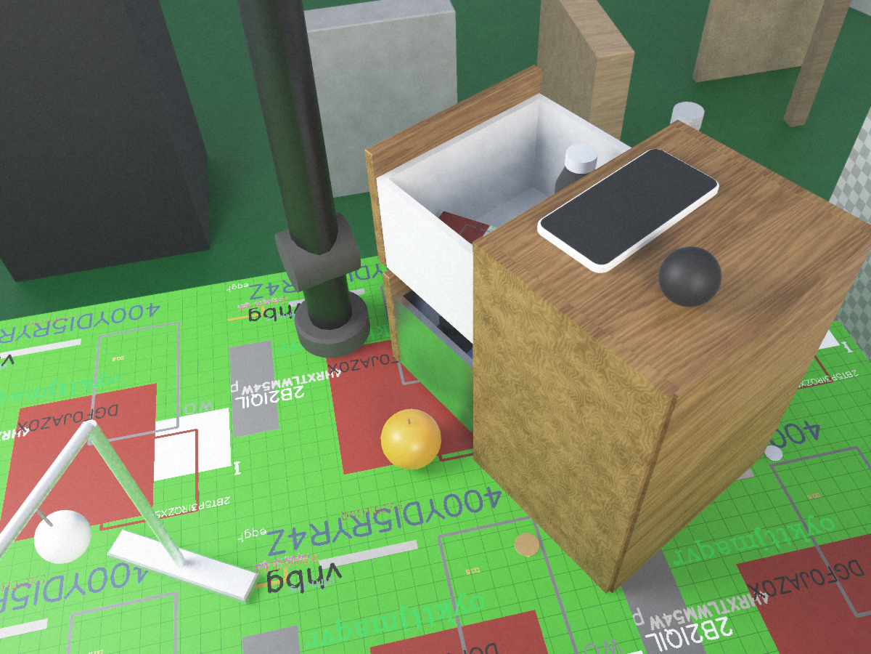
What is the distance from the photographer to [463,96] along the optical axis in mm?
2760

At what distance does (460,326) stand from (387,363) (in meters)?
0.223

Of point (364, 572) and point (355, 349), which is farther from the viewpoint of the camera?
point (355, 349)

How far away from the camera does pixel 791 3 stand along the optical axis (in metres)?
2.596

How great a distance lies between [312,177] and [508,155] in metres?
0.215

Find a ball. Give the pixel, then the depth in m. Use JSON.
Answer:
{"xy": [62, 537], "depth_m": 0.582}

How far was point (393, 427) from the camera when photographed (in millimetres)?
832

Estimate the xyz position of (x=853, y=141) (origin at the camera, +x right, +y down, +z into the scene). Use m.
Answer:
(1.347, -0.597, 2.506)

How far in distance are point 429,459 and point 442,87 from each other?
1598mm

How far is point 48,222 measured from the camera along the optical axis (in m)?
2.099

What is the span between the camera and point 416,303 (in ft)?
2.903

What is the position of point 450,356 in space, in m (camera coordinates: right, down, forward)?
(0.016, 0.031, 0.819)

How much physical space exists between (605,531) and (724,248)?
26.9 centimetres

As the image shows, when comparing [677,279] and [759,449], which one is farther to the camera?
[759,449]

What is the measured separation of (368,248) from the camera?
7.427 feet

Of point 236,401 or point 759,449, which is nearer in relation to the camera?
point 759,449

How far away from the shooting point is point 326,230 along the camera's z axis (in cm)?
84.1

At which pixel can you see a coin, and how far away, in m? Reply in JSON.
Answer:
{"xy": [773, 453], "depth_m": 0.858}

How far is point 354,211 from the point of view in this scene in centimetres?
237.4
